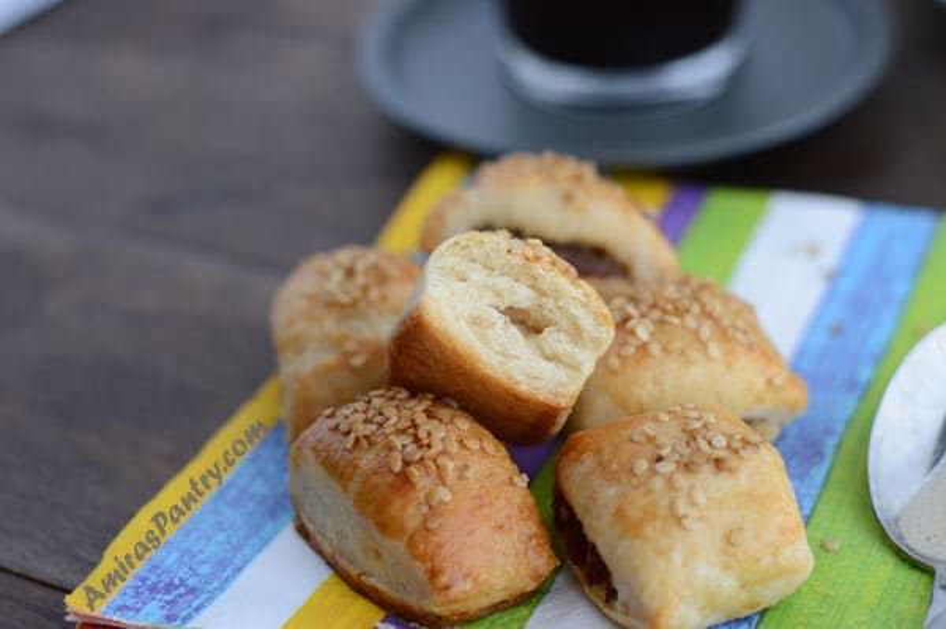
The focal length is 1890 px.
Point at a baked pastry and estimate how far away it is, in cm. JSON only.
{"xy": [557, 216], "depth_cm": 42.1}
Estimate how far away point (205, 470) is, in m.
0.400
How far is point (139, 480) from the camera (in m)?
0.410
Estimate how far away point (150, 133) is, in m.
0.558
